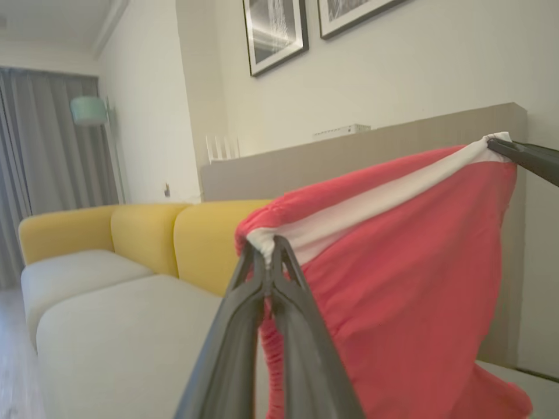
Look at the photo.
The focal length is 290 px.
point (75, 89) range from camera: 2.90m
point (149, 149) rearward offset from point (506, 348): 1.47m
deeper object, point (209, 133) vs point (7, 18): Point (7, 18)
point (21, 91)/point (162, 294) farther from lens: Point (21, 91)
